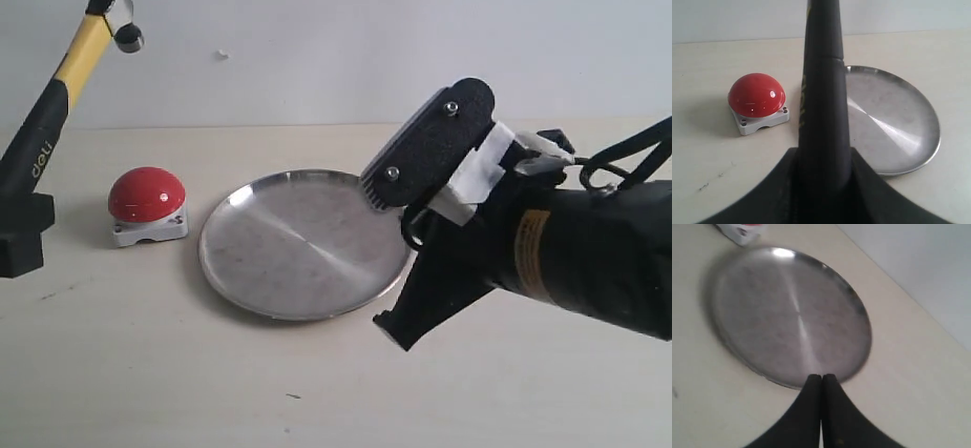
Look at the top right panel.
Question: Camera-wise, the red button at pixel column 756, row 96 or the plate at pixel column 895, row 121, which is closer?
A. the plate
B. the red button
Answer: B

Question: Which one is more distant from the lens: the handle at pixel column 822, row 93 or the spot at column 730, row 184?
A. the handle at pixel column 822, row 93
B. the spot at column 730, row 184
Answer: B

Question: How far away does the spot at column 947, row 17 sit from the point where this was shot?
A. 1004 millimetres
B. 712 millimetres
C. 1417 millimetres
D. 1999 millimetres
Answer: B

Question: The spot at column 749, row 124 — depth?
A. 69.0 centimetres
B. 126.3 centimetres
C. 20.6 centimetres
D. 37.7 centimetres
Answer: D

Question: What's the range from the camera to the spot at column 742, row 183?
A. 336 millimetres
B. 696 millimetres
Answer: A

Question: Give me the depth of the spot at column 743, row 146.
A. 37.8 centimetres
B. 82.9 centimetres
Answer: A

